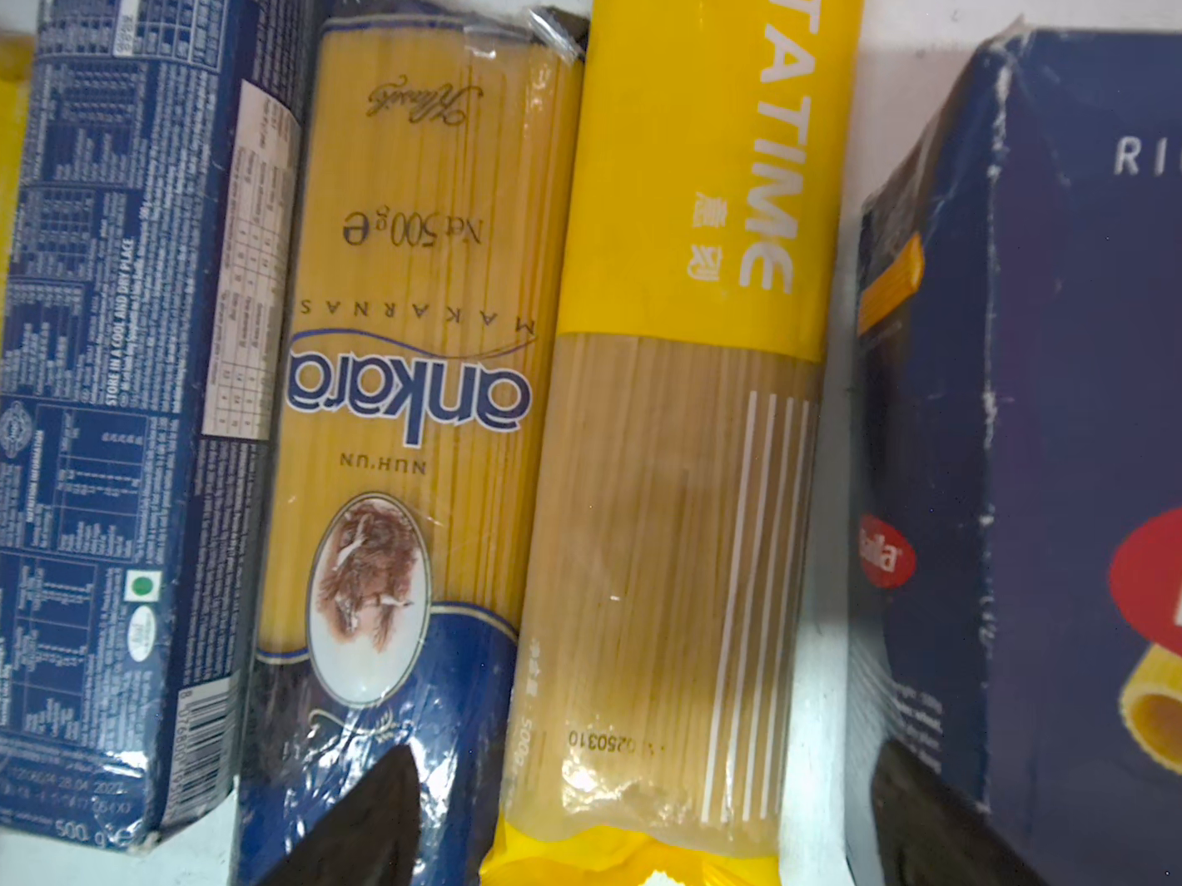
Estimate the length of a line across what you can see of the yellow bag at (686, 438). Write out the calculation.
Real size: about 7.7 cm
Opposite edges: (546, 422), (813, 454)
Size in the image = sqrt((813 - 546)^2 + (454 - 422)^2) = 269 px
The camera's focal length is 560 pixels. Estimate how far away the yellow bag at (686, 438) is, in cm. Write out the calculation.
Depth = focal length * real size / size in the image = 560 * 7.7 / 269 = 16.0 cm
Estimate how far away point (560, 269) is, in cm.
17.2
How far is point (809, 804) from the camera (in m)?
0.175
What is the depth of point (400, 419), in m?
0.162
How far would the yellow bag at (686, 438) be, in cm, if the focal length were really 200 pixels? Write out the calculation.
Depth = focal length * real size / size in the image = 200 * 7.7 / 269 = 5.7 cm
